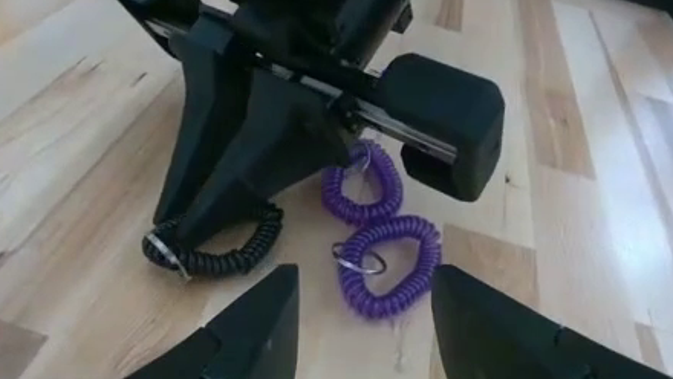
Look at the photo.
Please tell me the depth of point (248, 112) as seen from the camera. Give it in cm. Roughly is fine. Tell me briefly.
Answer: The distance from the camera to point (248, 112) is 19 cm.
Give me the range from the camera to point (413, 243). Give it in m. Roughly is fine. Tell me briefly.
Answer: The camera is separated from point (413, 243) by 0.23 m.
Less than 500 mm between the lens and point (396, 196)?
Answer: yes
